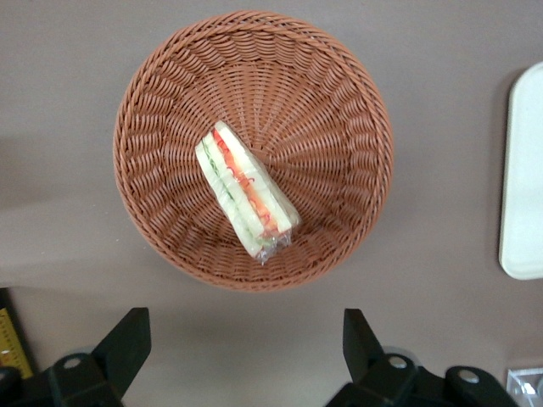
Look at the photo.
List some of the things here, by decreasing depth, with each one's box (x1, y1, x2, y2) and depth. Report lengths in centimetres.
- white plastic tray: [500, 63, 543, 280]; 42.9 cm
- brown wicker basket: [114, 11, 393, 291]; 36.4 cm
- wrapped sandwich: [195, 121, 301, 264]; 29.7 cm

